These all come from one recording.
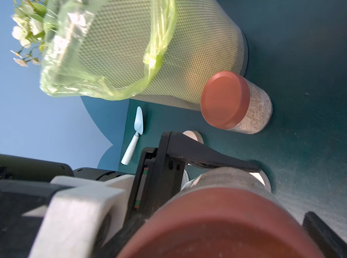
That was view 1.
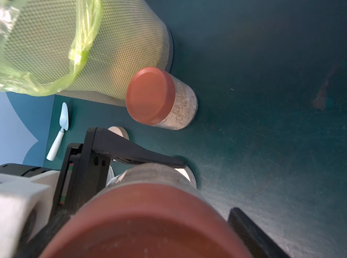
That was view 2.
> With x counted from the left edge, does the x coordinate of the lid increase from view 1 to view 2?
No.
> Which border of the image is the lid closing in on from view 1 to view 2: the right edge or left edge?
Left edge.
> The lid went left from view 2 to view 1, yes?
No.
